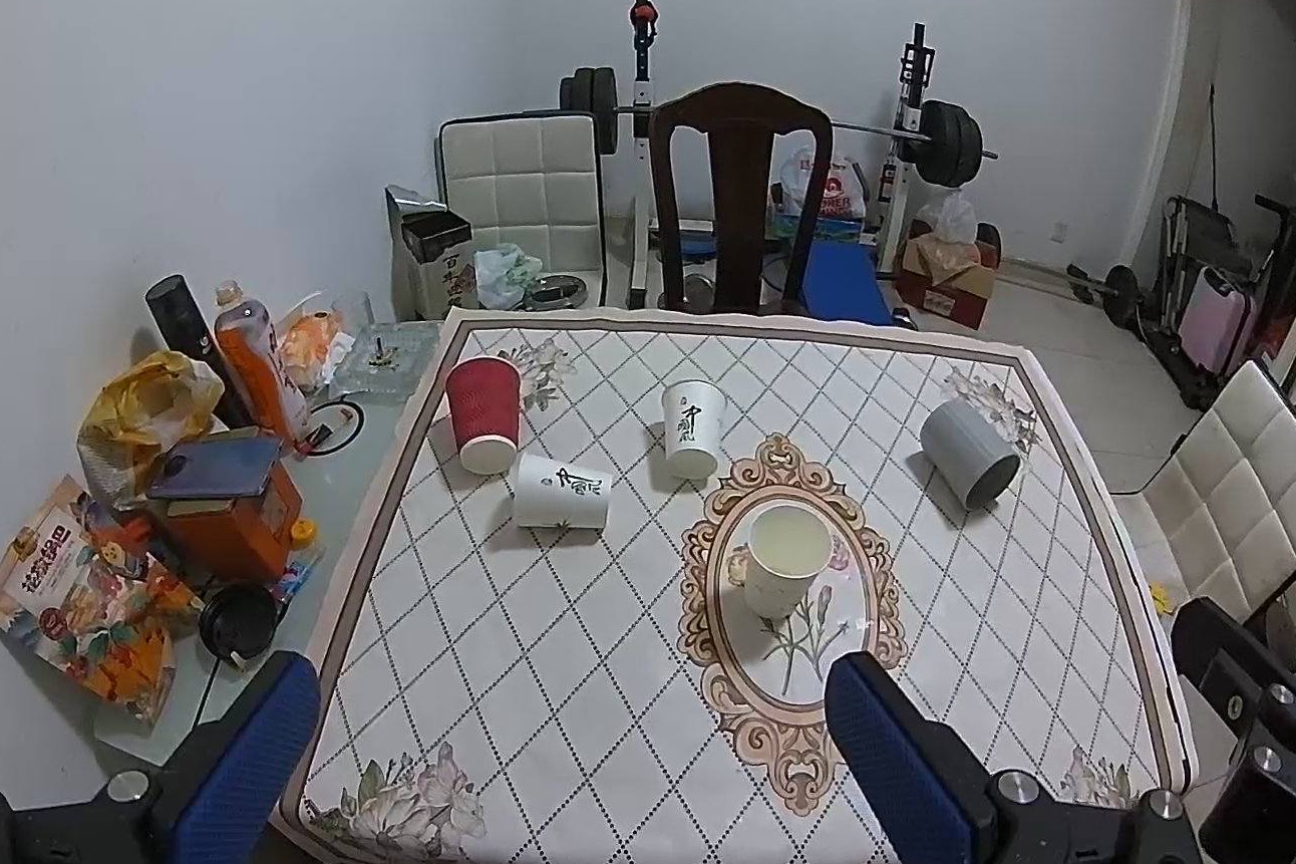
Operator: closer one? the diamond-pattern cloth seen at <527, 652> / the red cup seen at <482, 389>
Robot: The diamond-pattern cloth.
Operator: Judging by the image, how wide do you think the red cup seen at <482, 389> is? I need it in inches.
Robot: 2.8 inches.
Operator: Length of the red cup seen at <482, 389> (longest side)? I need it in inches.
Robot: 5.1 inches.
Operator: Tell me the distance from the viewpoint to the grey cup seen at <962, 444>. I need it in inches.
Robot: 21.3 inches.
